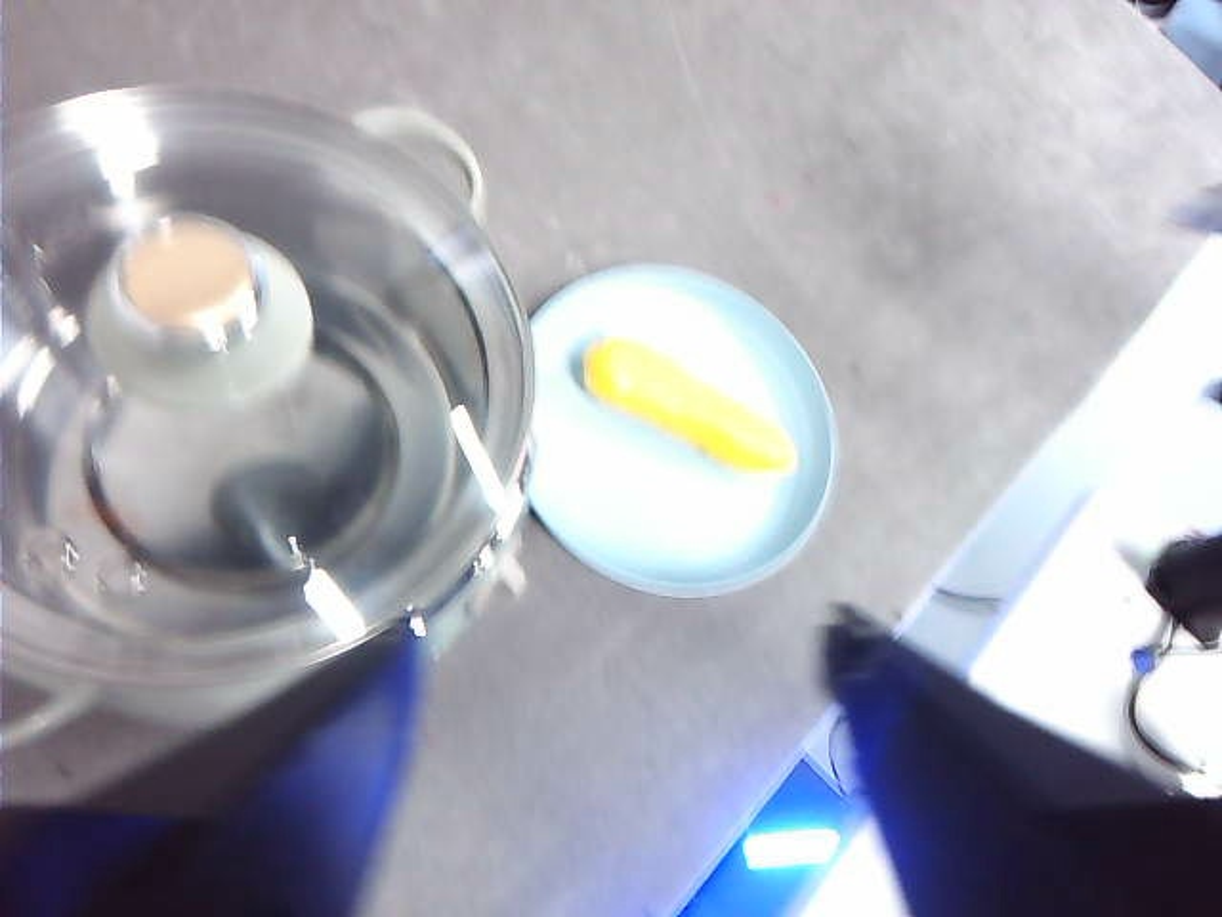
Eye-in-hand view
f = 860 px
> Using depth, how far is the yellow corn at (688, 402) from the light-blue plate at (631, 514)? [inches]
~2.8 inches
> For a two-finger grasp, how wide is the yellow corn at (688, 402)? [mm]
36 millimetres wide.
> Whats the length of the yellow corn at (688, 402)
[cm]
Estimated 13.8 centimetres.
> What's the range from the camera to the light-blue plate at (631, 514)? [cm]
Approximately 48.8 centimetres.
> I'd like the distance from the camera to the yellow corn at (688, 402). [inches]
Maybe 19.3 inches.
